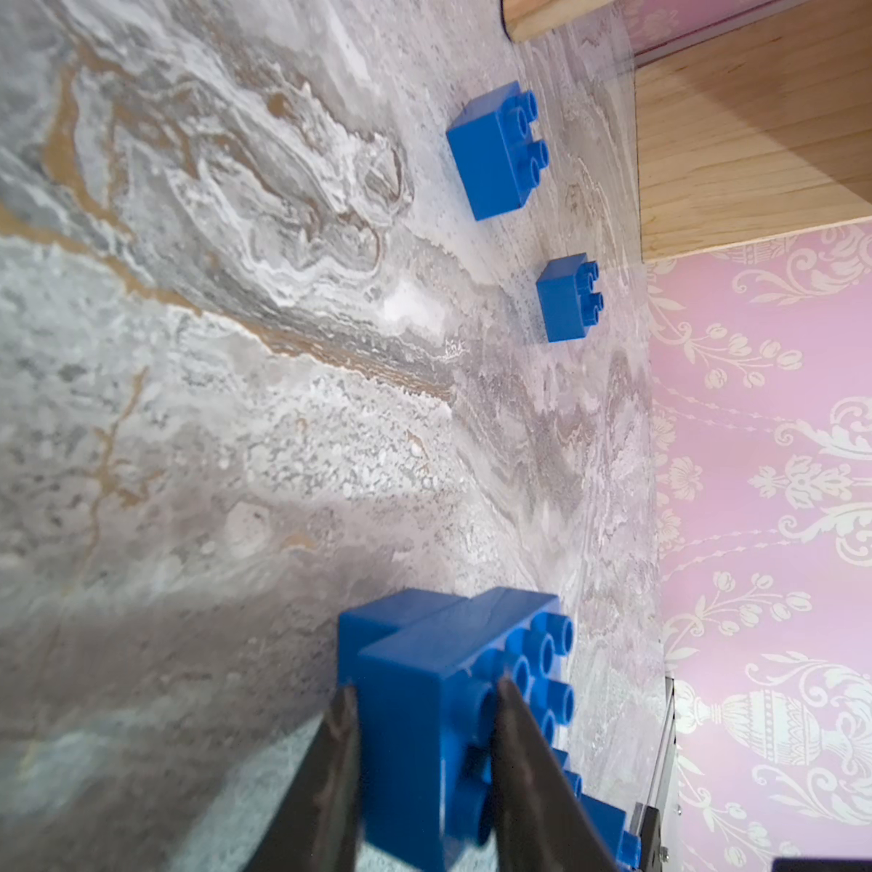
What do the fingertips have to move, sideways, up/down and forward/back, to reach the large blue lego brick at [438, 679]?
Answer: 0.002 metres right, 0.016 metres up, 0.007 metres back
